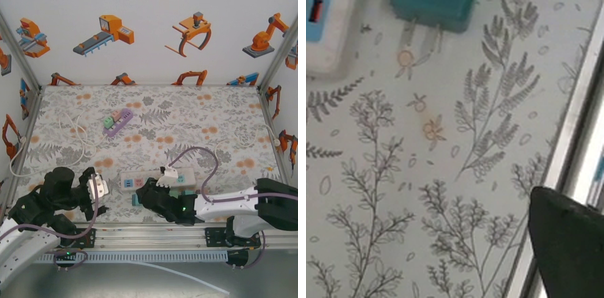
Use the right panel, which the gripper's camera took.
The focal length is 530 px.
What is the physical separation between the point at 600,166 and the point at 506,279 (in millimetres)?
75

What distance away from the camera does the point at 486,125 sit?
29.2 cm

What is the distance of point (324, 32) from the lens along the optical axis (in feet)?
0.872

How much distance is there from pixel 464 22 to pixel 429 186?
0.090 metres

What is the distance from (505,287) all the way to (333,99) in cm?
13.7

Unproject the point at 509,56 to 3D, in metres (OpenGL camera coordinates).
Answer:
(0.028, 0.050, -0.293)

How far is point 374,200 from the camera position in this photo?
0.292 metres

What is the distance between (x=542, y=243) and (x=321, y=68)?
16.6 centimetres

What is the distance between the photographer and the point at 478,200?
29.0 cm

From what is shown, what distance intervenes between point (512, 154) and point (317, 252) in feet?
0.390

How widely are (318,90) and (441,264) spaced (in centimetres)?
11.7

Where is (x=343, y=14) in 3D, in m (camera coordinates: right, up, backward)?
(-0.057, 0.069, -0.266)

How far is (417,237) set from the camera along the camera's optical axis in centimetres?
29.0

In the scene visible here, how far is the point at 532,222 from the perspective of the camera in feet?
0.495

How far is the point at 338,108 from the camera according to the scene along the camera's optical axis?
0.294m

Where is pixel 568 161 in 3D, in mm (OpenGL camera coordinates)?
(57, -6, -291)

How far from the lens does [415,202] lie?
0.954 feet

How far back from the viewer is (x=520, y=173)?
0.952 ft
